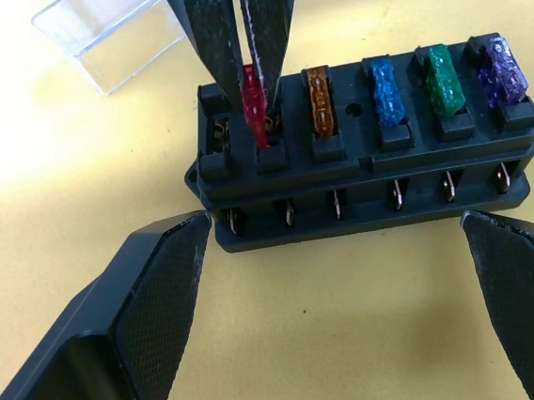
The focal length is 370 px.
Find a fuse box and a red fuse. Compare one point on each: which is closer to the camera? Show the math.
Fuse box: at (366, 172), depth ≈ 10.8 cm
Red fuse: at (254, 110), depth ≈ 8.7 cm
Depths: 8.7 < 10.8
Closer to the camera: red fuse
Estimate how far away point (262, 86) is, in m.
0.09
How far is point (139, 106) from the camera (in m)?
0.16
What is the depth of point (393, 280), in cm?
11.4
